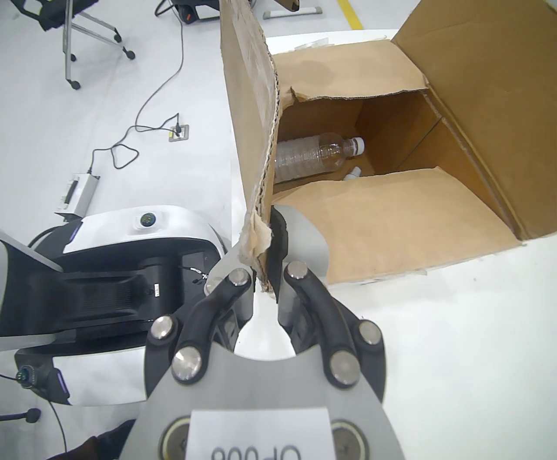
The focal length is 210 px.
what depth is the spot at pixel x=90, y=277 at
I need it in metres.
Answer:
0.633
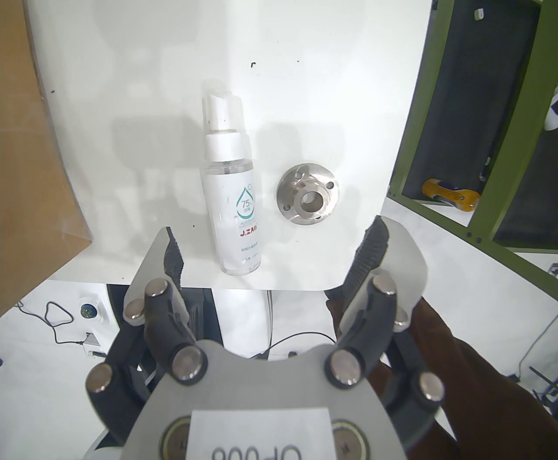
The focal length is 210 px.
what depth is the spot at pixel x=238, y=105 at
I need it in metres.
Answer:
0.161
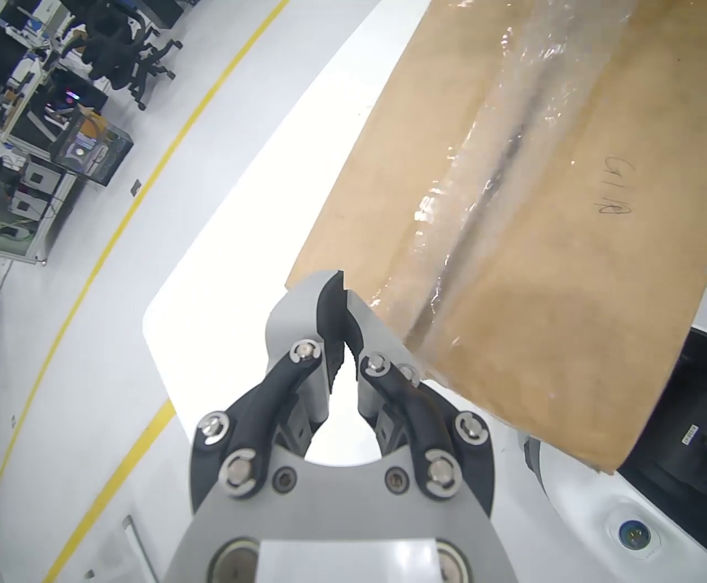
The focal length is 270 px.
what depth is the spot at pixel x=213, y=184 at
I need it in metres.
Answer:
1.575
